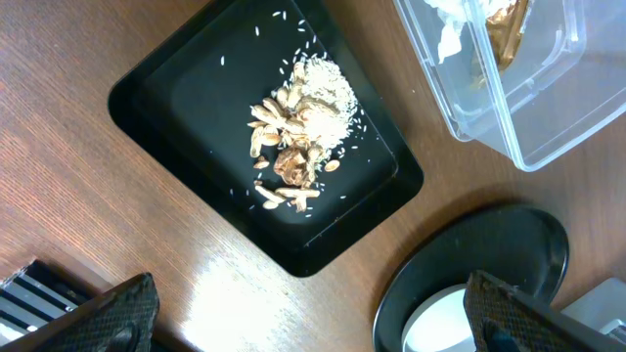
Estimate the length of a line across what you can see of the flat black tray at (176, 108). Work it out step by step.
Actual span ≈ 26.6 cm
Edge pixels: (185, 23), (366, 233)
Span in pixels = √((366 − 185)² + (233 − 23)²) = 277 px
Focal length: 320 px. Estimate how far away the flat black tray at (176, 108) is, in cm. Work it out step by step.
Distance = focal length × actual span ÷ span in pixels = 320 × 26.6 ÷ 277 = 30.7 cm
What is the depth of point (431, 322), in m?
0.52
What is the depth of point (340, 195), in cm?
36.9
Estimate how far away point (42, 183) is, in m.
0.28
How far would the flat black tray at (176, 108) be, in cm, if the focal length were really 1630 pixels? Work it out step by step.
Distance = focal length × actual span ÷ span in pixels = 1630 × 26.6 ÷ 277 = 156.5 cm
